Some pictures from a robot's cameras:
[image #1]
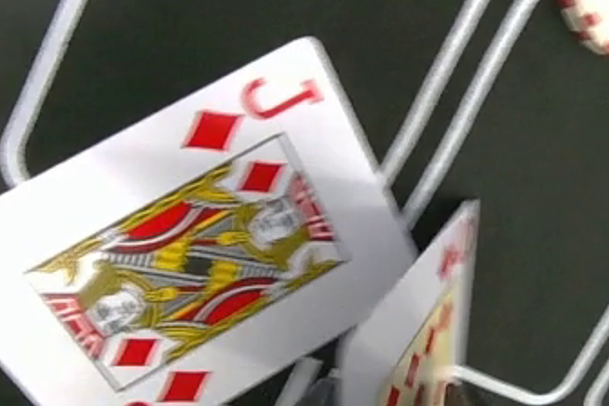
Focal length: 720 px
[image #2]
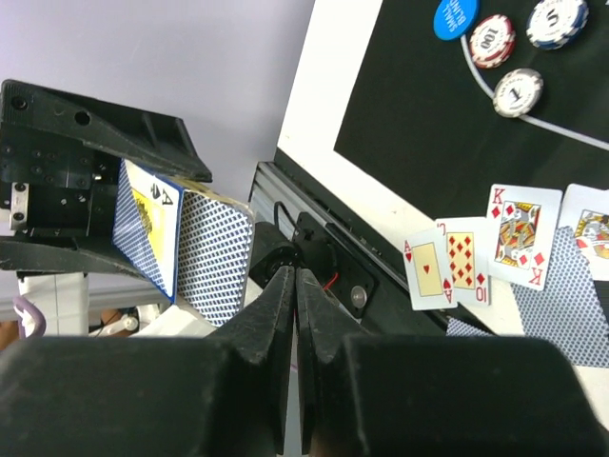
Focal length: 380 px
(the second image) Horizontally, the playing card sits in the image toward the right.
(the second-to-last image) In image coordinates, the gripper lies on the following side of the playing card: right.
